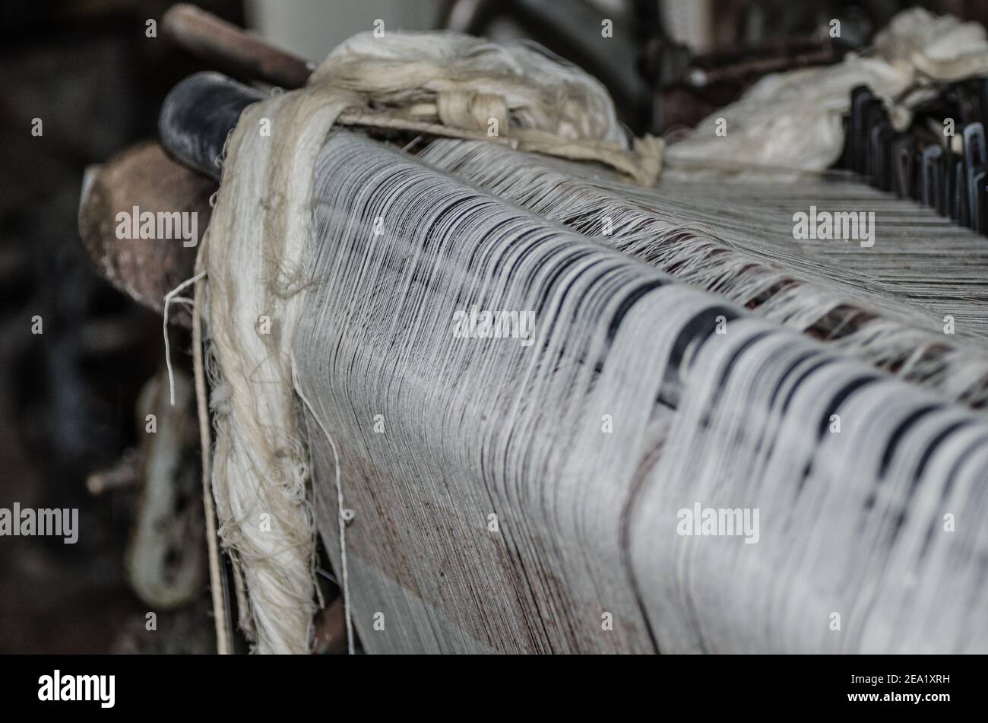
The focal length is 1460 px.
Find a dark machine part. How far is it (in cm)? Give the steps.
Pixel: (203, 118)
Edge pixels: (180, 159), (226, 77)
Size in the image = sqrt((226 - 180)^2 + (159 - 77)^2) = 94 px
True size ≈ 7.0 cm
Distance from the camera = focal length * true size / size in the image = 1460 * 7.0 / 94 = 108.7 cm
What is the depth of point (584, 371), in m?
0.789
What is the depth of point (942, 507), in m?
0.684
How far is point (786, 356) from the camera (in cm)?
73.3
